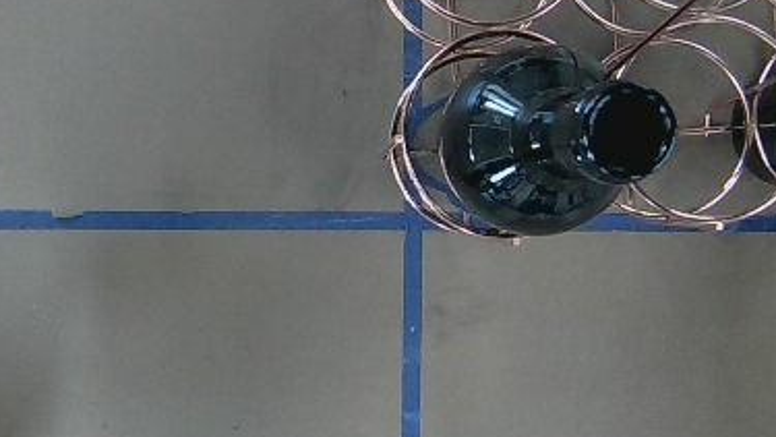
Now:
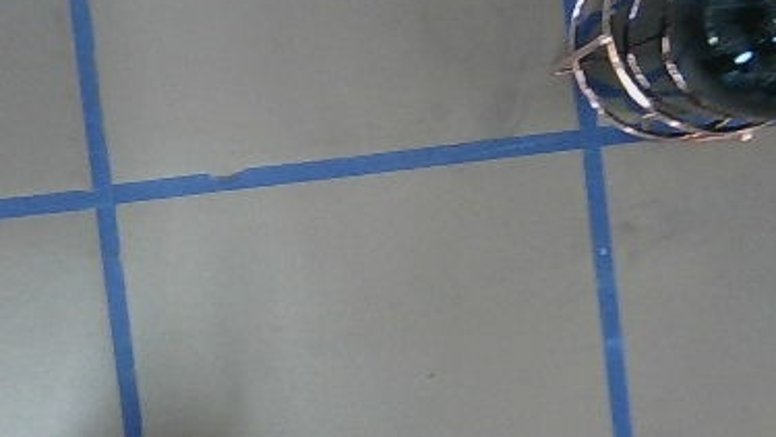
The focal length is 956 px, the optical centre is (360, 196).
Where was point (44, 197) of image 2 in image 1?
out of view
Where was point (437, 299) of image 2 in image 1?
[252, 355]
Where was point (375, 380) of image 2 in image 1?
[183, 425]
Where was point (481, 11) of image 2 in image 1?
[326, 92]
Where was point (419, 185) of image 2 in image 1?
[248, 246]
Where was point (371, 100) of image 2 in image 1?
[213, 161]
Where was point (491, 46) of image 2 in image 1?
[331, 125]
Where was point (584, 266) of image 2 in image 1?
[393, 340]
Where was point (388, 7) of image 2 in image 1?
[240, 76]
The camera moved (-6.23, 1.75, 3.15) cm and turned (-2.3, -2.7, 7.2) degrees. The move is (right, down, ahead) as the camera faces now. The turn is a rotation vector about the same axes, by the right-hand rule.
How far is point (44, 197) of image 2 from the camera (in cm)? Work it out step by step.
In image 1: out of view, so can't triangulate
Estimated depth ≈ 47.8 cm
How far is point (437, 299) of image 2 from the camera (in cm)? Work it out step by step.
In image 1: (252, 355)
Lens distortion: small
Corrected for the turn = (252, 355) rotated by (2.3, 2.7, -7.2) degrees = (316, 325)
Disparity in x = 316 - 437 = -121 px
Pixels from centre = 316 - 360 = -44 px
Depth = (focal length * move right - pixels from centre * move ahead) / disparity = (956 * (-6.23) - (-44) * 3.15) / (-121) = (-5955.88 - (-138.6)) / (-121) = -5817.28 / (-121) = 48.1 cm
